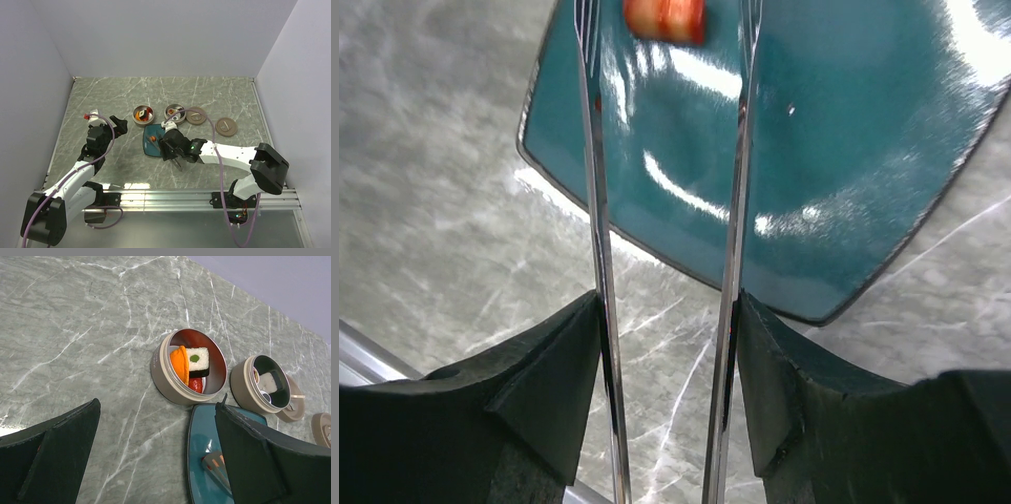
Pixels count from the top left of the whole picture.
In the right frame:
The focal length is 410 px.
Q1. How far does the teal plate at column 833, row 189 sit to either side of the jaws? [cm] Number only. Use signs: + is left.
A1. -7.0

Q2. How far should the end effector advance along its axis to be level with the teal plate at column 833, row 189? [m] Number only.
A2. 0.054

